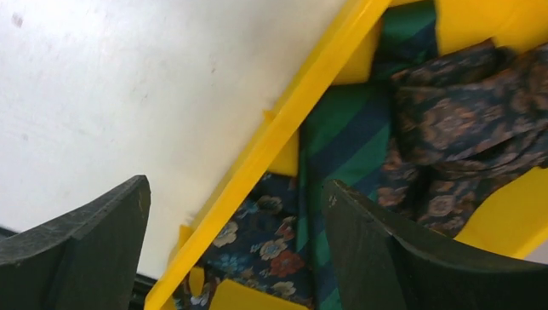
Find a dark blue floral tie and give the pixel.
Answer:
(267, 232)

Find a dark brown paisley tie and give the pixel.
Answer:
(480, 104)

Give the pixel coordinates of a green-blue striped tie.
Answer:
[348,146]

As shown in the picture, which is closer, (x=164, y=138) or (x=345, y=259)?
(x=345, y=259)

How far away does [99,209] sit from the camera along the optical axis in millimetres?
101

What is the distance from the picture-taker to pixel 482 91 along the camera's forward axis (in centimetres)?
24.1

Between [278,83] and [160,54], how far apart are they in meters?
0.087

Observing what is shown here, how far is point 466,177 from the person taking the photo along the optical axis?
28.1 cm

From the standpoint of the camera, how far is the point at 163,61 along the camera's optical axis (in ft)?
0.817

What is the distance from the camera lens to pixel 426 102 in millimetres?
241

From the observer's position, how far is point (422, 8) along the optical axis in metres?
0.244

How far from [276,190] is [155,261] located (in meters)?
0.138

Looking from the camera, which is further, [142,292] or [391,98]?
[142,292]

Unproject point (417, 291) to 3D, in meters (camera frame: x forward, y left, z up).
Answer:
(0.073, -0.027, -0.026)

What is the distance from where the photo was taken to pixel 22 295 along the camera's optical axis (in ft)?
0.196

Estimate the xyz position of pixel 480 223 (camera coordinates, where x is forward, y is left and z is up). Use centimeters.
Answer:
(34.7, -18.3, -6.1)

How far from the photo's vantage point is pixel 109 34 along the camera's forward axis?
23.3cm

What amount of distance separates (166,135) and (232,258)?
0.112 meters

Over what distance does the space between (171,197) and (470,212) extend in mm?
260

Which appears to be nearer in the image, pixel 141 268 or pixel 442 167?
pixel 442 167
